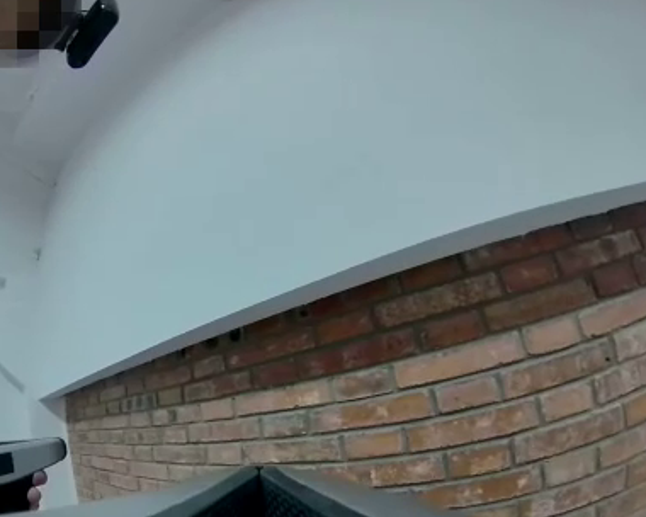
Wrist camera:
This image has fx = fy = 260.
What distance is the point at [102, 262] from the camera at?

0.650m

How far apart are the point at [102, 262] and the point at [189, 220] in real space, point to point?

0.416m

closer one? the point at [483, 431] / the point at [189, 220]

the point at [483, 431]

Estimate the camera's range to the point at [476, 499].

0.307m

Which is the more faraway one, the point at [26, 288] or the point at [184, 329]?

the point at [26, 288]

Estimate the camera's range to the point at [400, 325].

0.473m

how far the point at [184, 329] from the point at [476, 499]

0.640m

